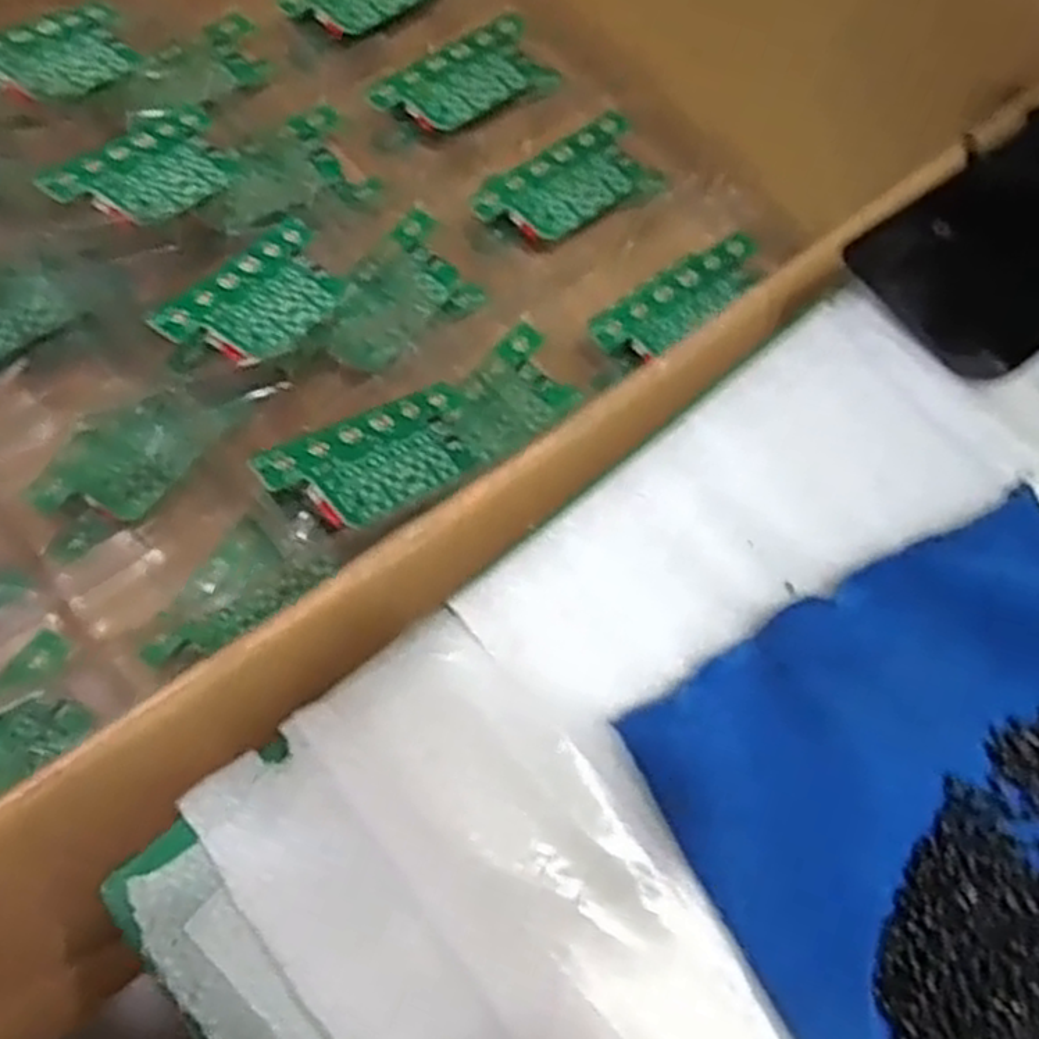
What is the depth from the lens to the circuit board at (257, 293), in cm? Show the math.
Edges: (158, 335), (308, 228)
True size across the view ≈ 9.5 cm
Apparent size = √((308 - 158)² + (335 - 228)²) = 184 px
Focal length ≈ 1030 px
Distance from the camera = focal length × true size / apparent size = 1030 × 9.5 / 184 = 53.2 cm
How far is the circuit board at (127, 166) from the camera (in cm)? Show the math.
Edges: (56, 201), (203, 111)
True size across the view ≈ 9.3 cm
Apparent size = √((203 - 56)² + (201 - 111)²) = 172 px
Distance from the camera = focal length × true size / apparent size = 1030 × 9.3 / 172 = 55.7 cm
